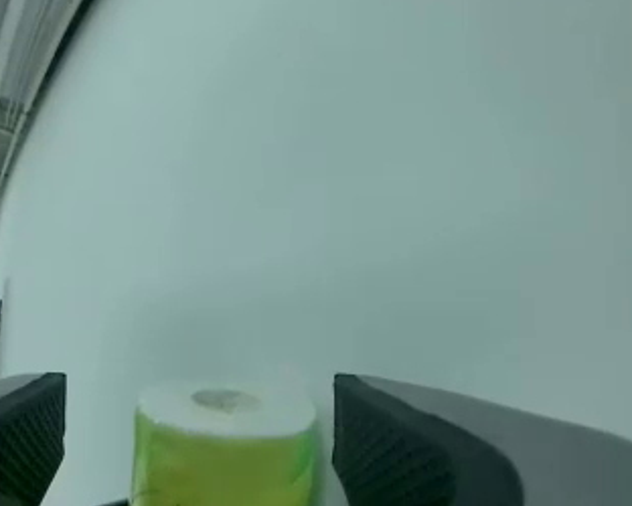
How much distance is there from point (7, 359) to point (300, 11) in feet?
4.644

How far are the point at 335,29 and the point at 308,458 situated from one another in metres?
0.262

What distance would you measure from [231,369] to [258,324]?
0.126ft

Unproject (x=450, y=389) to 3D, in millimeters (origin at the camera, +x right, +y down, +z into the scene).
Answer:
(64, 61, 143)

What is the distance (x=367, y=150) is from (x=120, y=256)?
0.985 feet

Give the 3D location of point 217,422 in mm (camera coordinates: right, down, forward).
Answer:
(-33, 65, 106)

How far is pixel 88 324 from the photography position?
340mm

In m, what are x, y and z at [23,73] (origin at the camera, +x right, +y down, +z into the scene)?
(-1.834, -1.236, 1.191)

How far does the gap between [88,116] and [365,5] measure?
0.655 meters

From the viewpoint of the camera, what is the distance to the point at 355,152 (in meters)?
0.184

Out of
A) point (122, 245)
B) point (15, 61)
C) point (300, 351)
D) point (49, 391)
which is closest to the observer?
point (49, 391)

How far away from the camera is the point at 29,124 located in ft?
4.976

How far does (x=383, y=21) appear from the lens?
184 millimetres

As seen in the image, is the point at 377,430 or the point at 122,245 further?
the point at 122,245

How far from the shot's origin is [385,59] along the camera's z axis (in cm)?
18.0

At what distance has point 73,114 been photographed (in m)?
0.616

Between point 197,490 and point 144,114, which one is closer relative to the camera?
point 197,490

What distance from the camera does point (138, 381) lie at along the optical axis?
0.843 ft

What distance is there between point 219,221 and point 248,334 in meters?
0.091

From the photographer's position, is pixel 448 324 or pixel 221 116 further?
pixel 221 116

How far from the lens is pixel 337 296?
0.177m

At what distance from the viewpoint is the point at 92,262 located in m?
0.361

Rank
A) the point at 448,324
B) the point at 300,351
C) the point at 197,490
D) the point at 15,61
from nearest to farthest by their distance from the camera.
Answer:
the point at 197,490 < the point at 448,324 < the point at 300,351 < the point at 15,61
